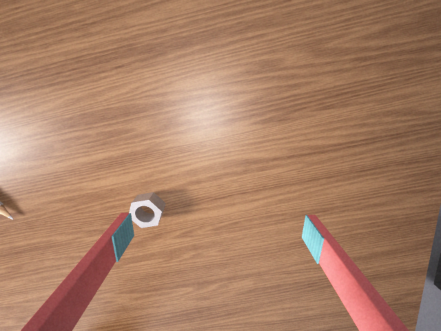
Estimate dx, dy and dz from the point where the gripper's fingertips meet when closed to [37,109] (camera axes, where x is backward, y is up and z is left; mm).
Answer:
(-62, 91, 172)

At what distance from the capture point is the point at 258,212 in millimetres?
232

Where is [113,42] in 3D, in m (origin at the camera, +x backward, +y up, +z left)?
(-0.171, 0.105, 0.091)

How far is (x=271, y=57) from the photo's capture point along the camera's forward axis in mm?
176

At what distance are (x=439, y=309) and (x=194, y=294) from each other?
1.829m

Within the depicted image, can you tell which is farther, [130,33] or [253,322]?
[253,322]

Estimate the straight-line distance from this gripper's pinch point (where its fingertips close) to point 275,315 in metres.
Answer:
0.260

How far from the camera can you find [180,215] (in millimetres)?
233

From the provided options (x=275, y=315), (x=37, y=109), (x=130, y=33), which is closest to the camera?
(x=130, y=33)

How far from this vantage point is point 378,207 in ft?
0.756

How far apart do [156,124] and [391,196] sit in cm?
26.7

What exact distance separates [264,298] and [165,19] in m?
0.346

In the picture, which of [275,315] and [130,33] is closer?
[130,33]

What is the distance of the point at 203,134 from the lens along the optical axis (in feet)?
0.655

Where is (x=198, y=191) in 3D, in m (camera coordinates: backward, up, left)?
(-0.222, -0.029, 0.025)

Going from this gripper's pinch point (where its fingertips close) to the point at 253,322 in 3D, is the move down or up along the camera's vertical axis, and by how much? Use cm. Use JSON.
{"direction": "down", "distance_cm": 19.5}

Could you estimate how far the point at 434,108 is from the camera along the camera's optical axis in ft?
0.629

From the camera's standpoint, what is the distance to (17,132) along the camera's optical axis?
0.650 ft

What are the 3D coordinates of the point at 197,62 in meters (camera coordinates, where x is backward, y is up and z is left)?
(-0.177, 0.091, 0.020)

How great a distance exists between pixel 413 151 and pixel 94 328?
47.7 centimetres

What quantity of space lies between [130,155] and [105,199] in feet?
0.208

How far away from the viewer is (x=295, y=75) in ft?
0.595

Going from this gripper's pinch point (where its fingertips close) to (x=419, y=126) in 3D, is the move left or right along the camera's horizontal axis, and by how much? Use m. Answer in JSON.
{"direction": "right", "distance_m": 0.197}

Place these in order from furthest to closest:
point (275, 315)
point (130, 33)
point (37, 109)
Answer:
point (275, 315) > point (37, 109) > point (130, 33)

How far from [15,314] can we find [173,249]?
0.265 m

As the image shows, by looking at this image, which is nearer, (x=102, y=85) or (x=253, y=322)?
(x=102, y=85)

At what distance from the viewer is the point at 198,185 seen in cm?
21.9
